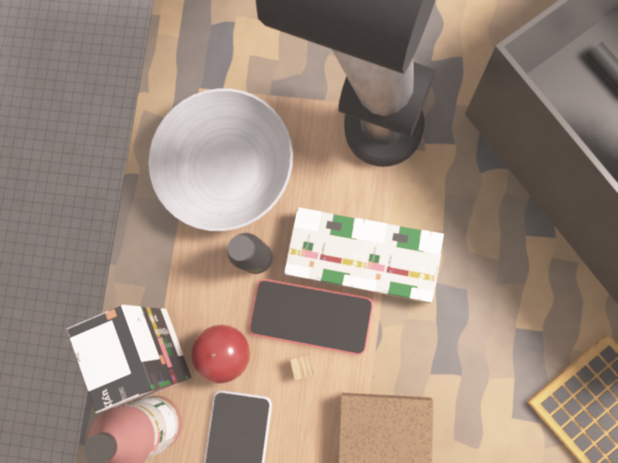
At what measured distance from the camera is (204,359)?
81.3 cm

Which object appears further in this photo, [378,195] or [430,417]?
[378,195]

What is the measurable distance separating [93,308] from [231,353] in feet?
3.227

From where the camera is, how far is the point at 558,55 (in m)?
0.893

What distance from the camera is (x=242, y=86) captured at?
3.046ft

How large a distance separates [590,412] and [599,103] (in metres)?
0.393

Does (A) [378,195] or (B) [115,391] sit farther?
(A) [378,195]

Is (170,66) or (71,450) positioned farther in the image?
(71,450)

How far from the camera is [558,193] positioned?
781 millimetres

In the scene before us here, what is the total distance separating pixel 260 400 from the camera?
0.857 meters

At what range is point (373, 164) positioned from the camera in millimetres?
887

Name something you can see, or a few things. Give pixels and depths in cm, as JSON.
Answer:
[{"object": "cube", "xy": [303, 366], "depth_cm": 84.1}, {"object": "bowl", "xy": [220, 160], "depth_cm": 91.1}, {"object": "bottle", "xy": [134, 431], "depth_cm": 72.6}, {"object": "box", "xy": [365, 255], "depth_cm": 84.0}]

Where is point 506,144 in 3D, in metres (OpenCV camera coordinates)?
(0.244, -0.107, 0.832)

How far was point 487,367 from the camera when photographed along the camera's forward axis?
33.37 inches

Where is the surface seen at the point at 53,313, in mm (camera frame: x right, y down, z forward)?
(-643, 207, 1695)

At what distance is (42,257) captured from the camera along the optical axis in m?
1.719

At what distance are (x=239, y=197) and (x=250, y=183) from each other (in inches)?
0.97

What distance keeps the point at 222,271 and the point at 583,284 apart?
1.522 feet
